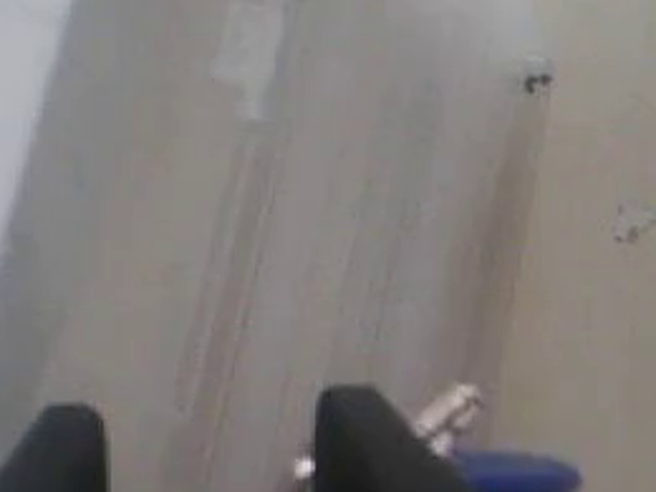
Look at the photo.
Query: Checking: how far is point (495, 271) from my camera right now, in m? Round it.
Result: 0.37 metres
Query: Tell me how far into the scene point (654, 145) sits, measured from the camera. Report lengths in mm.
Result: 367 millimetres
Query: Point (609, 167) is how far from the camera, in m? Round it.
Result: 0.37 metres
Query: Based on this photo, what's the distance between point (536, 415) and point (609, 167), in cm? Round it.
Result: 8 centimetres
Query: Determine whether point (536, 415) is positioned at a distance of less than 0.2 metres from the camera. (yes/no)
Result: No
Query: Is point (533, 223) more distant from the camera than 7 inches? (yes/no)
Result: Yes
